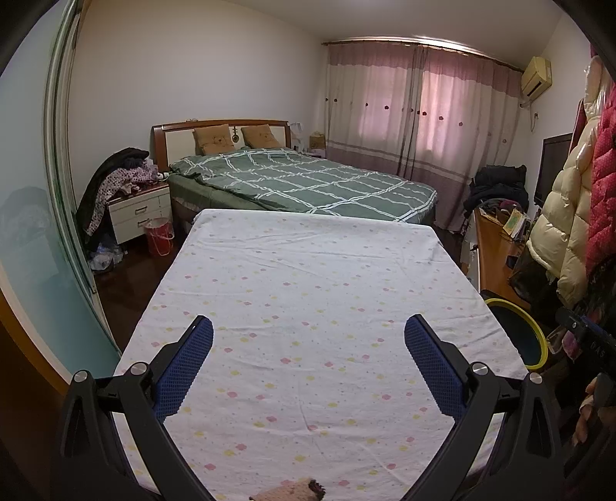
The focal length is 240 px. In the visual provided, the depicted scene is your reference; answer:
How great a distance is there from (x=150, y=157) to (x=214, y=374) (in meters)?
2.338

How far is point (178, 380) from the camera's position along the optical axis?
2.82 inches

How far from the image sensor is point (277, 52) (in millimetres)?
2298

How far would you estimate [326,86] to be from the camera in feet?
10.015

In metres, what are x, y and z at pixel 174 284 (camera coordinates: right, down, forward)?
(-0.216, 0.050, 0.345)

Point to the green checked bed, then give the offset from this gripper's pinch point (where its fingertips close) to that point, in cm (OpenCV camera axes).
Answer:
[308,185], offset (1.7, -51.7, 150.0)

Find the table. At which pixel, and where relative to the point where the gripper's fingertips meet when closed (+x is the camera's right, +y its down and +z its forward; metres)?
(308,278), offset (0.004, 0.006, 0.269)

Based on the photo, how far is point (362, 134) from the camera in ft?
10.006

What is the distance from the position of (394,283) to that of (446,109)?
310.3cm

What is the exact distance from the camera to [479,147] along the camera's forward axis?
214.4cm

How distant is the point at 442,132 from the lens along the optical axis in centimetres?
239.0

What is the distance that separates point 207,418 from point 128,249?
2.116 meters

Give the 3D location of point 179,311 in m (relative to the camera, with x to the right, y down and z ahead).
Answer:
(-0.182, 0.082, 0.298)

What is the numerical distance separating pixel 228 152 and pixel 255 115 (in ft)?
2.801

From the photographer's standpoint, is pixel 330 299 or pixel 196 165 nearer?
pixel 330 299

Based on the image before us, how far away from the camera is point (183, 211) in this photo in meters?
1.732

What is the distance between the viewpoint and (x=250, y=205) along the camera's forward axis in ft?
4.206

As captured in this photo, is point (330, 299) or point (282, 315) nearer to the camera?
point (282, 315)

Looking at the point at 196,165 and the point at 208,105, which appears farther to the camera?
the point at 208,105
